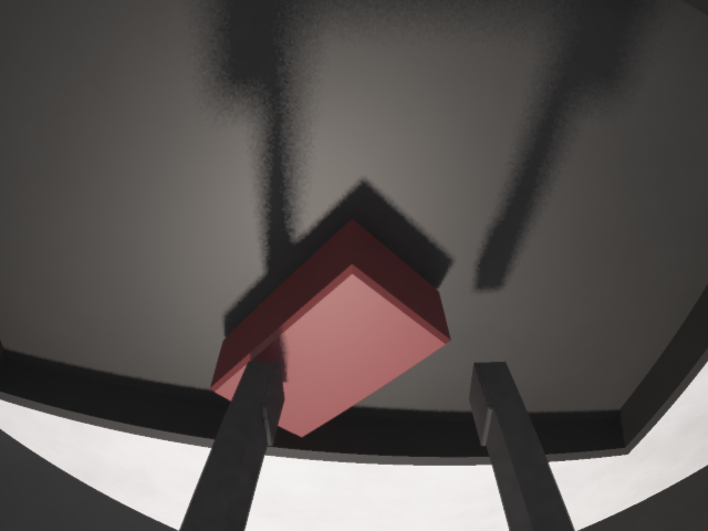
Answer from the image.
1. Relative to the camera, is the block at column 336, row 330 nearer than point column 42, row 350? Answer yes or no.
Yes.
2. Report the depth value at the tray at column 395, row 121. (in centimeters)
10.4
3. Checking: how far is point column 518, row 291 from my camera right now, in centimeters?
13.5
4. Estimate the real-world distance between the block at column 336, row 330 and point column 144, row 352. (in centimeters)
8.5
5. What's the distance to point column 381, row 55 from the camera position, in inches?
3.7
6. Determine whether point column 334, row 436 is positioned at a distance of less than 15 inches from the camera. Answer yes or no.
Yes.
